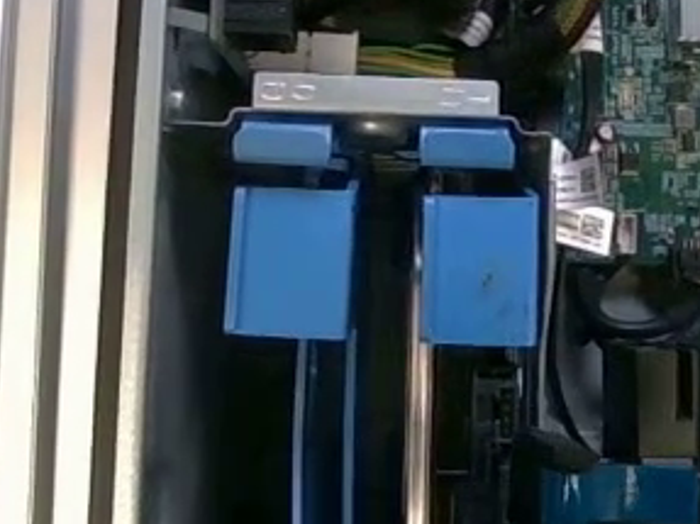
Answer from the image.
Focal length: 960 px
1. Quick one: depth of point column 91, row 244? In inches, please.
Point column 91, row 244 sits about 13.1 in away.
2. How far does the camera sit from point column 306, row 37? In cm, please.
Close to 22.2 cm.
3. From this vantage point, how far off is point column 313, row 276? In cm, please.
It's roughly 17.0 cm from the lens.
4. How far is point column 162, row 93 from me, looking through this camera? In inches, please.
About 6.3 in.
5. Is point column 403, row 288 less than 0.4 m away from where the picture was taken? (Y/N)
Y
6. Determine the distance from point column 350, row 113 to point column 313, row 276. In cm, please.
Just about 2.9 cm.
